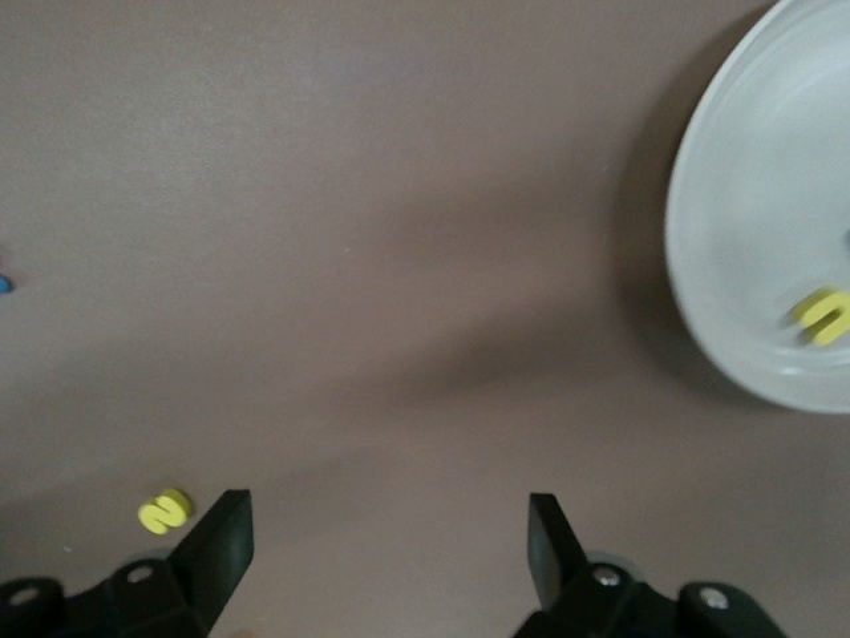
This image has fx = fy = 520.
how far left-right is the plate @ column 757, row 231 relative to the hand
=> 16.4 cm right.
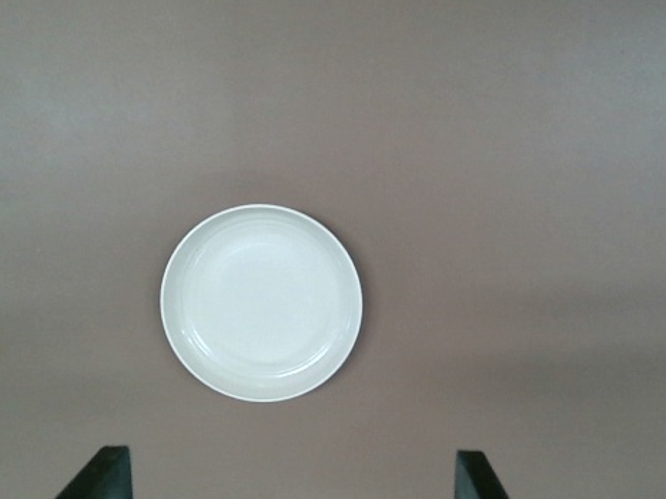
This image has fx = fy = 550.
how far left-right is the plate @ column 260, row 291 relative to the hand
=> 6.0 cm left.
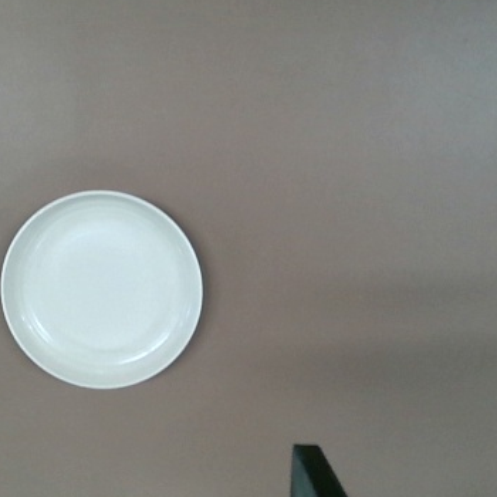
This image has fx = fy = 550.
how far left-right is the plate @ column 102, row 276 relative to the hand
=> 5.4 cm left.
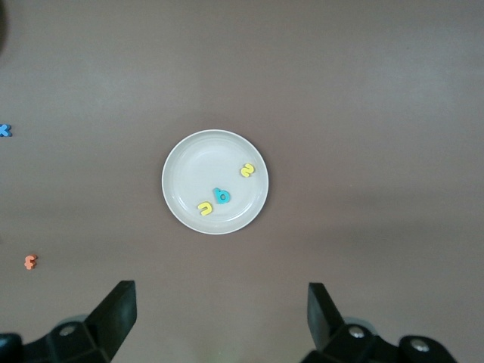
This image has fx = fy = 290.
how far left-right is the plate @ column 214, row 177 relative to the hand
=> 4.2 cm left.
